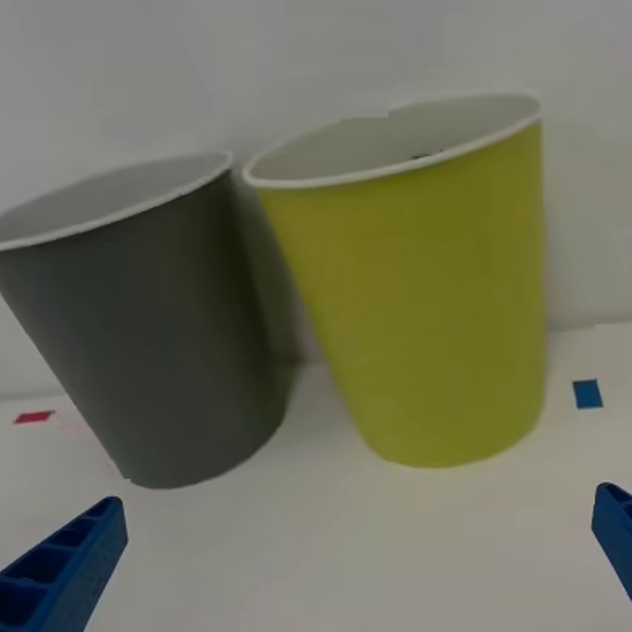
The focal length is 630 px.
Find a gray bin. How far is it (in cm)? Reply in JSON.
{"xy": [145, 324], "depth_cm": 43.1}
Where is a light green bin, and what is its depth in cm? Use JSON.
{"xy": [437, 291], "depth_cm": 38.3}
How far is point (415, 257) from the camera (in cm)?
36.8
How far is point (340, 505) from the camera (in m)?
0.454
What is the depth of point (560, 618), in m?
0.336
